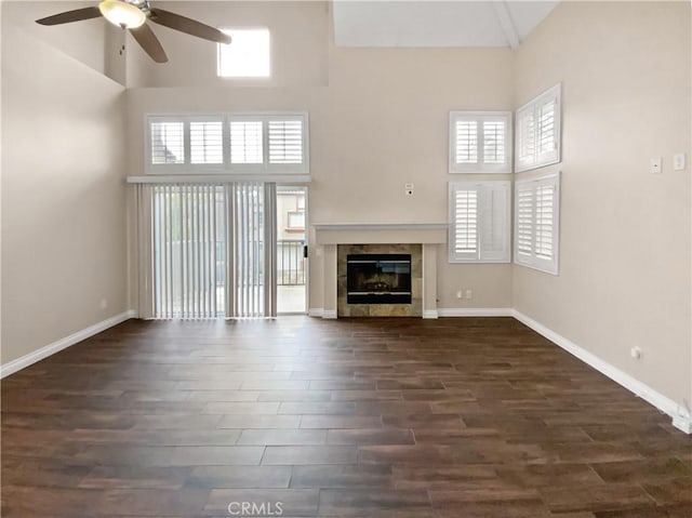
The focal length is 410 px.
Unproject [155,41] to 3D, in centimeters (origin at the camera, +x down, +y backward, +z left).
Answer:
(-198, -369, 174)

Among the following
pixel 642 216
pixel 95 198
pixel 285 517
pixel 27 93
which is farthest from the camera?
pixel 95 198

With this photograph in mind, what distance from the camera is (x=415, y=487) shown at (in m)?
2.12

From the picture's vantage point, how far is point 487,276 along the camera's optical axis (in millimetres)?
5980

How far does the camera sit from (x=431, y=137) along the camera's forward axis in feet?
19.3

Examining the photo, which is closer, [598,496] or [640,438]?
[598,496]

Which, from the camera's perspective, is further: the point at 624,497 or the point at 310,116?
the point at 310,116

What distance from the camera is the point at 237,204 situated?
5793mm

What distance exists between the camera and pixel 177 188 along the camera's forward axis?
5.81 metres

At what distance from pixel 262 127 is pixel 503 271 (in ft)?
13.5

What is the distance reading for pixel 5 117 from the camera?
146 inches

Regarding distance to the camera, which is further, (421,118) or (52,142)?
(421,118)

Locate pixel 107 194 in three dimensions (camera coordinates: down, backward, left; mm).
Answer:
(-860, -5379, 3160)

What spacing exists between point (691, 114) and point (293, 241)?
6.71 meters

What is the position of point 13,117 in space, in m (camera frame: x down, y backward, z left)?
(-1.32, -3.79, 3.10)

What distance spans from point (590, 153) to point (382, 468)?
351cm

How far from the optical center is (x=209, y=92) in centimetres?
585

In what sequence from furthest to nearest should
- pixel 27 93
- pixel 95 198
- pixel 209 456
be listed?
pixel 95 198
pixel 27 93
pixel 209 456

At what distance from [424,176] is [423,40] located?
1887 mm

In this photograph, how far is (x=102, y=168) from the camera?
207 inches

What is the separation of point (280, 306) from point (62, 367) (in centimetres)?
315

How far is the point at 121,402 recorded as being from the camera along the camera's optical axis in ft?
10.3

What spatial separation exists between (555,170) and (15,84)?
559 cm
